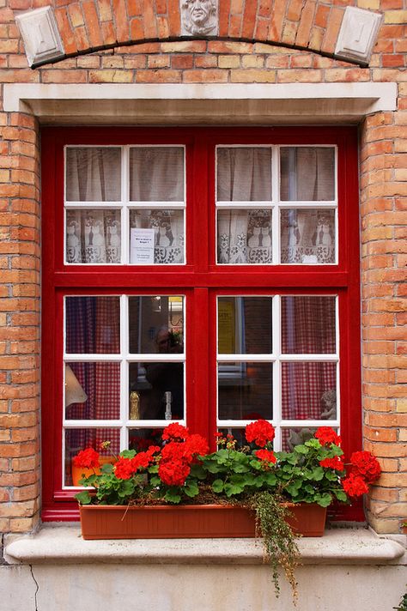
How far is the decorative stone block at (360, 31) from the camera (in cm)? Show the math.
Edges: (364, 9), (350, 61)
Real size ≈ 31.5 cm
Size in the image = √((364 − 350)² + (61 − 9)²) = 54 px
Focal length ≈ 630 px
Depth = focal length × real size ÷ size in the image = 630 × 31.5 ÷ 54 = 367.5 cm
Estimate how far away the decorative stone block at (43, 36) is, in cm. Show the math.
Edges: (33, 9), (48, 61)
Real size ≈ 31.4 cm
Size in the image = √((48 − 33)² + (61 − 9)²) = 54 px
Depth = focal length × real size ÷ size in the image = 630 × 31.4 ÷ 54 = 366.3 cm
